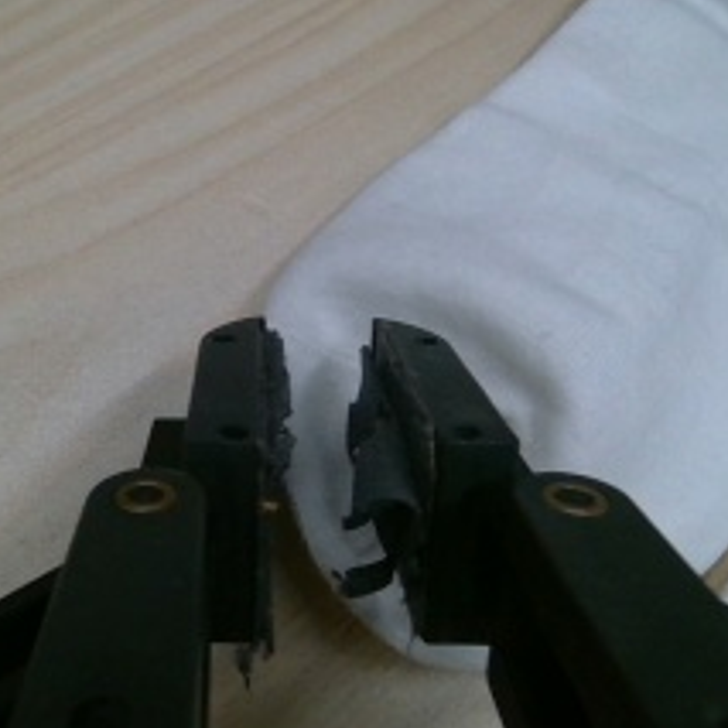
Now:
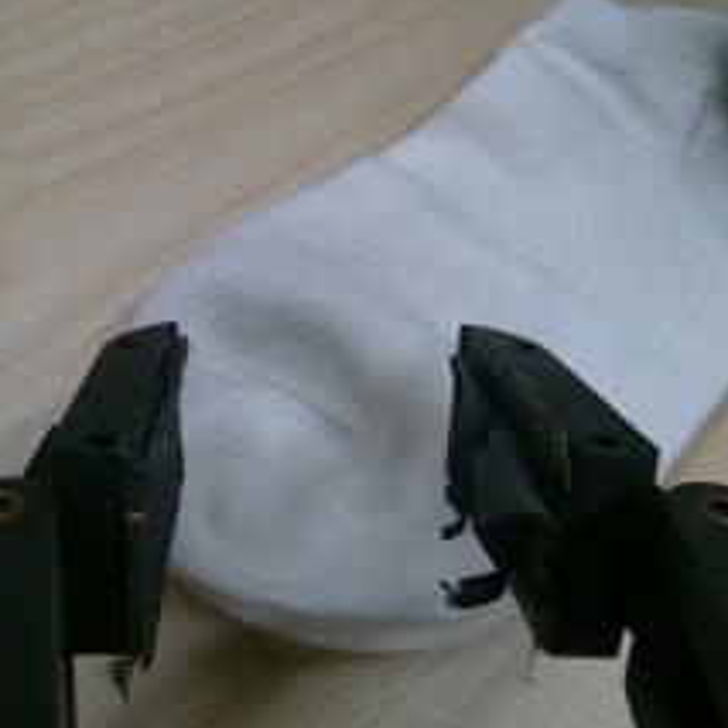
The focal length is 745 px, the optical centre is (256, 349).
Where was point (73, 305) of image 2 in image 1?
[151, 384]
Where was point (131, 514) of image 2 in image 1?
on the gripper
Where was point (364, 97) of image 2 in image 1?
[473, 95]
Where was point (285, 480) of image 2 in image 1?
hidden
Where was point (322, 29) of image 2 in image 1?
[421, 8]
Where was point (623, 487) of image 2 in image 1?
on the gripper
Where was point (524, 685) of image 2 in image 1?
out of view
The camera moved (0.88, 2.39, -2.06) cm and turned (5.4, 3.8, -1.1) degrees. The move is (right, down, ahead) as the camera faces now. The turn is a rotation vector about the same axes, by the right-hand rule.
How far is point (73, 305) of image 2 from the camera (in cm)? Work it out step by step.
Match in image 1: (151, 384)
Lens distortion: small
With the camera's turn undone = (151, 384) rotated by (-5.4, -3.8, 1.1) degrees = (98, 453)
Parallax in y = 453 − 305 = 148 px
Pixels from centre = 453 − 349 = 104 px
Depth = (focal length × move down − pixels from centre × move ahead) ÷ parallax = (745 × 2.39 − 104 × (-2.06)) ÷ 148 = (1780.55 − (-214.24)) ÷ 148 = 1994.79 ÷ 148 = 13.5 cm
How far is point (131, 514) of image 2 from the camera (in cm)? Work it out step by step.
Match in image 1: it moves with the camera, so can't triangulate
Depth ≈ 7.0 cm
